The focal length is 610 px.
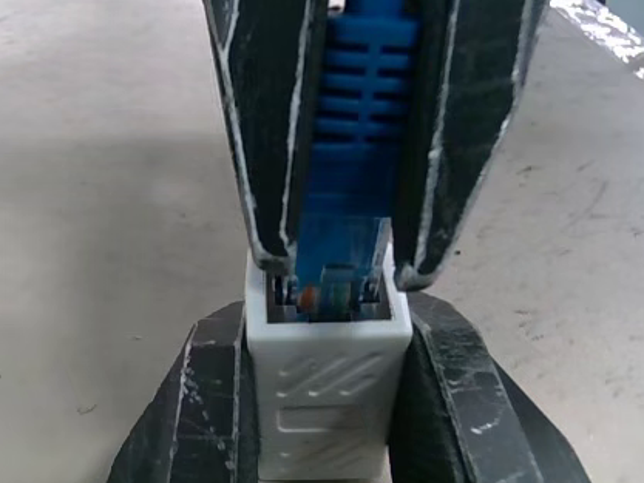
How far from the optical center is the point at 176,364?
0.074 meters

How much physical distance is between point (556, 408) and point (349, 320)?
0.153 feet

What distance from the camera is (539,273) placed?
129 millimetres

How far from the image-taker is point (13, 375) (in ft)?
0.316

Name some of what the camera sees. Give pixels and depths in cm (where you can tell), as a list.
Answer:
- blue cable [369, 96]
- white coupler [325, 381]: 8.1 cm

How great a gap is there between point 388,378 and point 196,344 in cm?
2.6

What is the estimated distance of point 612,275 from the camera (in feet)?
0.432

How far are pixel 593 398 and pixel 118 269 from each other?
0.295 ft

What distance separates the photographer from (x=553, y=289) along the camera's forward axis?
126mm

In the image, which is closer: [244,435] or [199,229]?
[244,435]

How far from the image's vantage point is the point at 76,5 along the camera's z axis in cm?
19.4

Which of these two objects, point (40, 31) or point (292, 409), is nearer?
point (292, 409)

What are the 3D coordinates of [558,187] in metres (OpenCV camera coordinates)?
(0.056, -0.013, 0.152)

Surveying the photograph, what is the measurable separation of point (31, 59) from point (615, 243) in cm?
15.8

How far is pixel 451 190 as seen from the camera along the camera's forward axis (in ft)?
0.206

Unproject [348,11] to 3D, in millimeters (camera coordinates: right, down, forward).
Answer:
(2, -23, 63)

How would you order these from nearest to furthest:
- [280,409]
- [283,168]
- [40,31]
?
[283,168] → [280,409] → [40,31]

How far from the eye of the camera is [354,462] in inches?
3.53
